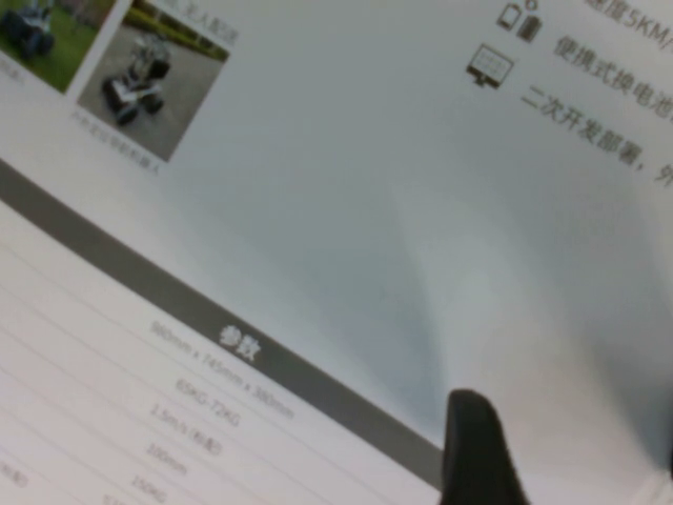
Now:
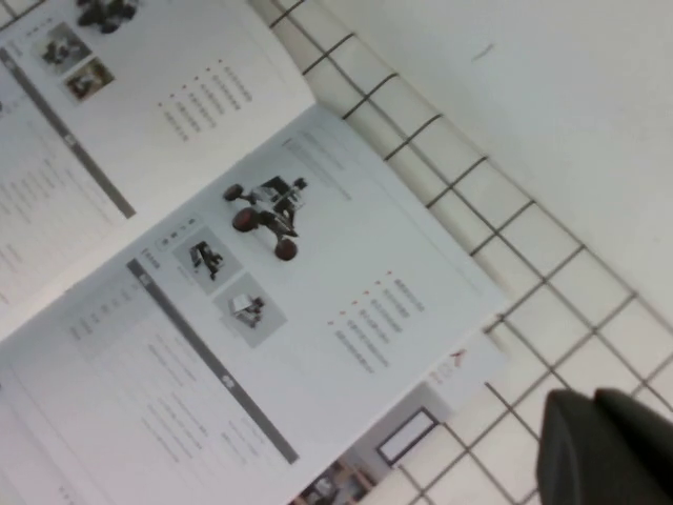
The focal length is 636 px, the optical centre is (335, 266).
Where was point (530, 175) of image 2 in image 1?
out of view
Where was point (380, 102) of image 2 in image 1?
out of view
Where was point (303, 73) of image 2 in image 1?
out of view
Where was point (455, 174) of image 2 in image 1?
out of view
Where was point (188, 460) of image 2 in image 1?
out of view
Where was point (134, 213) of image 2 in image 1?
out of view
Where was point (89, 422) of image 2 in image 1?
out of view
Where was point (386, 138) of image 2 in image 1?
out of view
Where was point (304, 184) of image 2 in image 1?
out of view
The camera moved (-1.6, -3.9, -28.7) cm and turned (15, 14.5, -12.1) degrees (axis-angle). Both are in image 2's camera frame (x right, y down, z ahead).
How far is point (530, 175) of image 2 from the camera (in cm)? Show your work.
Match in image 1: out of view, so can't triangulate
Estimated depth ≈ 45.1 cm
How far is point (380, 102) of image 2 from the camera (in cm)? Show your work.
Match in image 1: out of view, so can't triangulate
Estimated depth ≈ 49.5 cm
